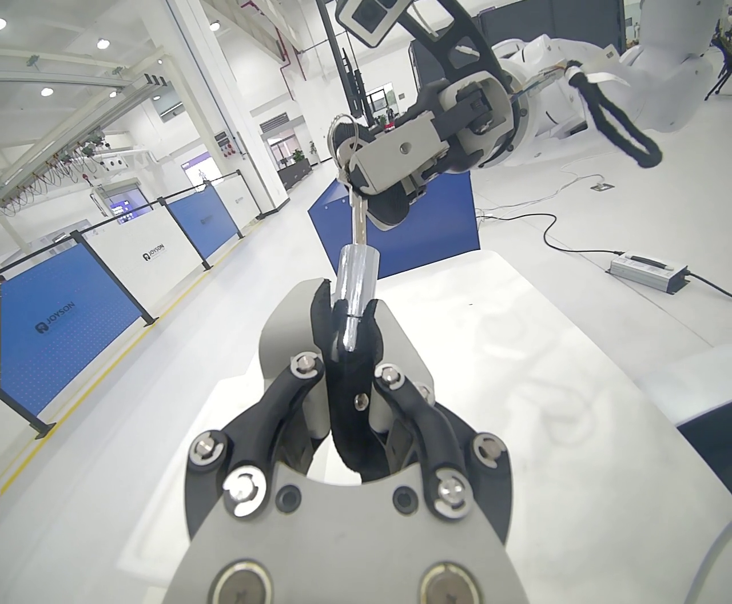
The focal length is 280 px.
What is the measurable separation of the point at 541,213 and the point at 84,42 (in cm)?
661.7

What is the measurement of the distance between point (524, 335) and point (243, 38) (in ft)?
27.843

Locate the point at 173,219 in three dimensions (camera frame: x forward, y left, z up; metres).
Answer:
(3.952, 2.610, 1.298)

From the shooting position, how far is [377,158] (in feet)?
0.427

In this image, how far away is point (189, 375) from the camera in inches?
75.21

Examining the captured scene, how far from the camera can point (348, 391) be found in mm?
115

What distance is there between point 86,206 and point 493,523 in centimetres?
717.0

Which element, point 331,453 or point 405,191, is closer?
point 405,191

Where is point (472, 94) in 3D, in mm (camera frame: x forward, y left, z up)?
(129, -60, 105)

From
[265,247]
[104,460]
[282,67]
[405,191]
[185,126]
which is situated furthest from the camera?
[282,67]

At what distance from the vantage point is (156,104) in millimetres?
5689

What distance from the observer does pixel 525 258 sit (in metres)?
1.623

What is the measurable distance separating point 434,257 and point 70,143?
7.366 metres

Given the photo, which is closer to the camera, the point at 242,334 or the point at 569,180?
the point at 242,334

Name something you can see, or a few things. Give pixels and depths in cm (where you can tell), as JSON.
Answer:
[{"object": "lock", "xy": [357, 275], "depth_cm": 13.1}, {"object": "key ring", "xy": [341, 129]}]

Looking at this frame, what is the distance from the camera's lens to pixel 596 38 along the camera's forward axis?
103.42 inches

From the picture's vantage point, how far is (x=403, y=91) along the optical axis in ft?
19.158

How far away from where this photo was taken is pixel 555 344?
37.2 centimetres
